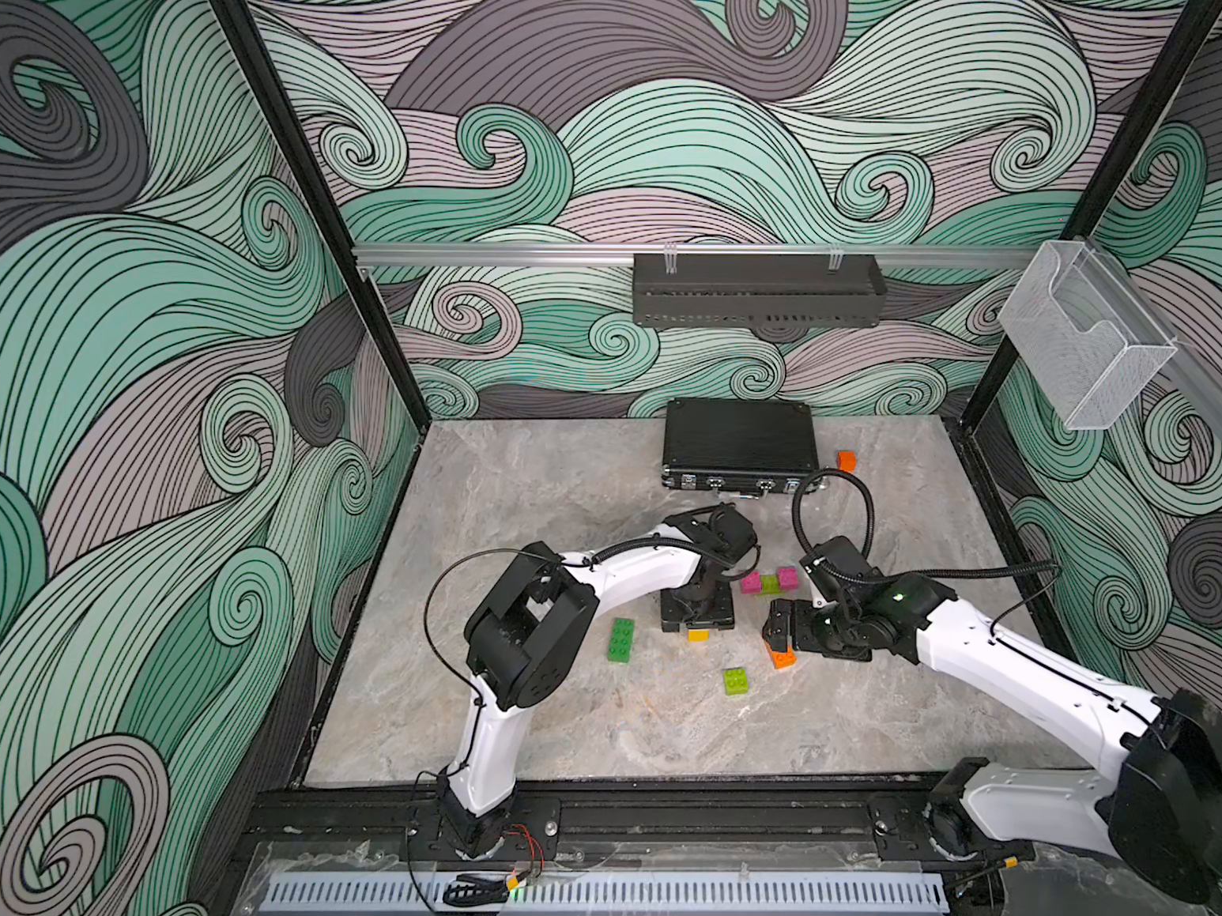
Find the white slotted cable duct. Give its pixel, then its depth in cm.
(745, 891), 71.1 cm
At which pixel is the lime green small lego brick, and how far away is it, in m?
(735, 680), 0.863 m
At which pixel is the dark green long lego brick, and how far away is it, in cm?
(623, 635), 91.0 cm
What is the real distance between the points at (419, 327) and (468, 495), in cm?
33.6
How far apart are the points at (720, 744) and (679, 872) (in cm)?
16.2
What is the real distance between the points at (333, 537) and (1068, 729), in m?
1.021
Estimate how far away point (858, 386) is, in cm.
122.0
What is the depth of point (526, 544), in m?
1.049
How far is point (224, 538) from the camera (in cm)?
73.1
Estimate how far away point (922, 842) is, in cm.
73.6
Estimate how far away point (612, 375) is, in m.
1.176
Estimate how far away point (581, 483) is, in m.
1.134
